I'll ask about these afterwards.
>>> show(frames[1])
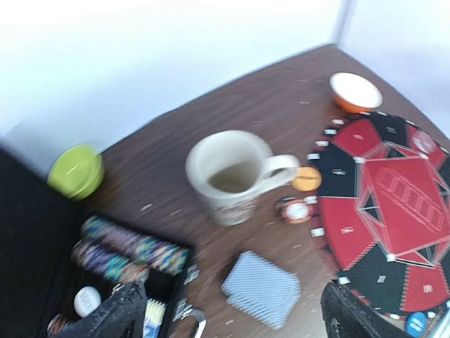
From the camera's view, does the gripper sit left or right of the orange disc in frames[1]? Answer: Left
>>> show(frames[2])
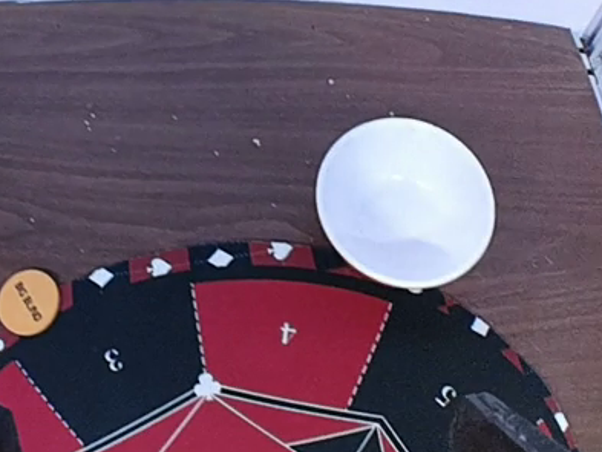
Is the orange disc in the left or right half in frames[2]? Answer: Left
